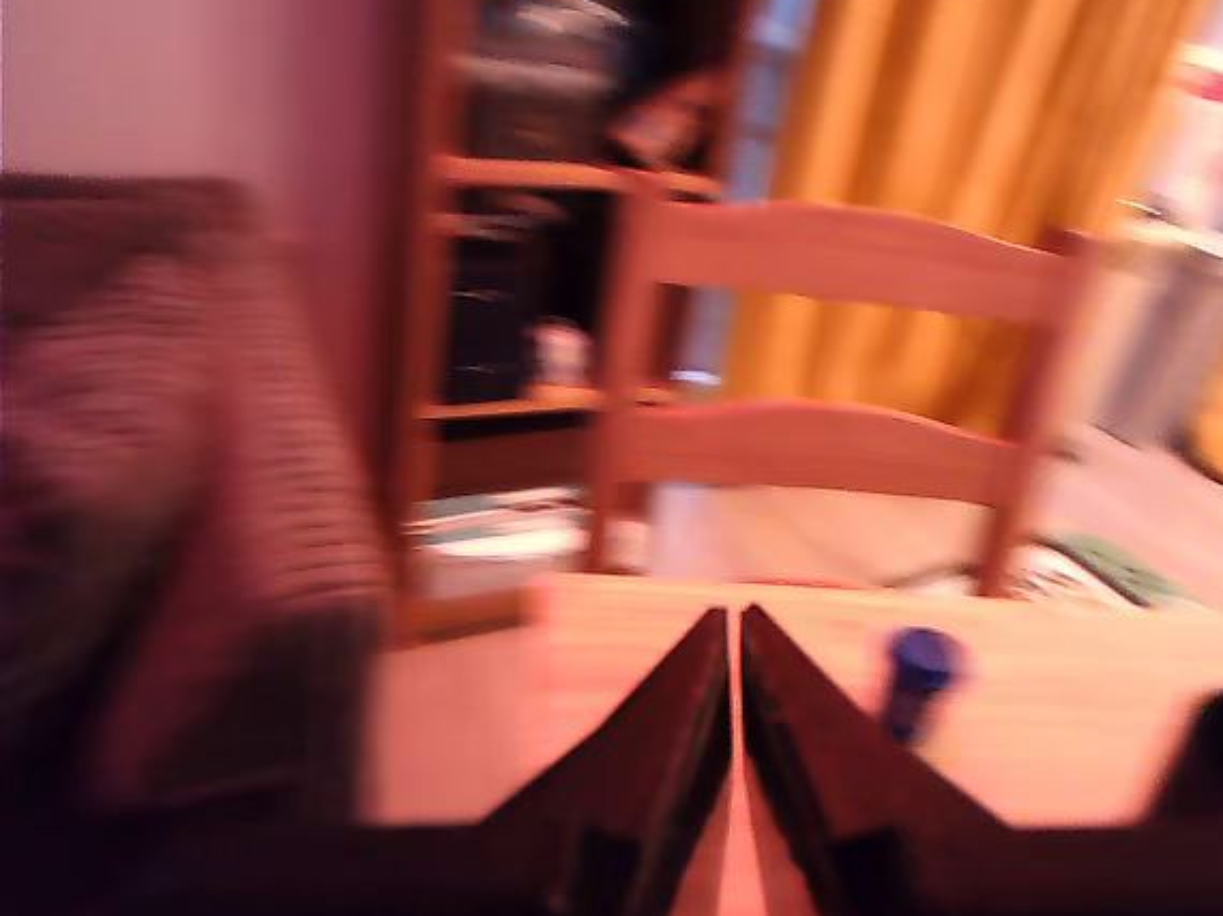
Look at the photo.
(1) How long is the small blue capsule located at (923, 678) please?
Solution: I'd put the small blue capsule located at (923, 678) at 49 millimeters.
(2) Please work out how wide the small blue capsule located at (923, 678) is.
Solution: Around 25 millimeters, I'd say.
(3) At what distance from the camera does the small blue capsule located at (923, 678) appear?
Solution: It's roughly 392 millimeters from the lens.
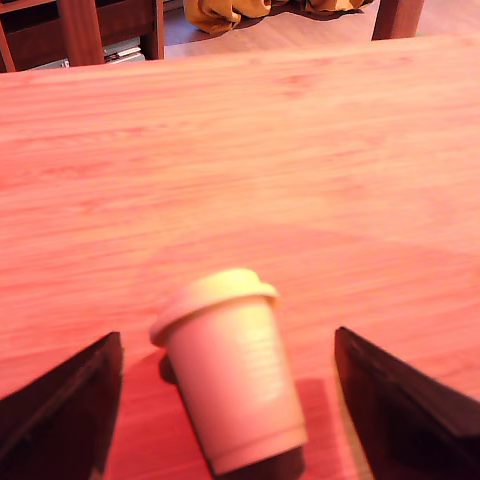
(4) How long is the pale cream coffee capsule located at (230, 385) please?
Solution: I'd put the pale cream coffee capsule located at (230, 385) at 43 millimeters.
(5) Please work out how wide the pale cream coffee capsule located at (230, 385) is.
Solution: Around 28 millimeters, I'd say.
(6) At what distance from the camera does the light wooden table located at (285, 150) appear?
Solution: It's roughly 198 millimeters from the lens.
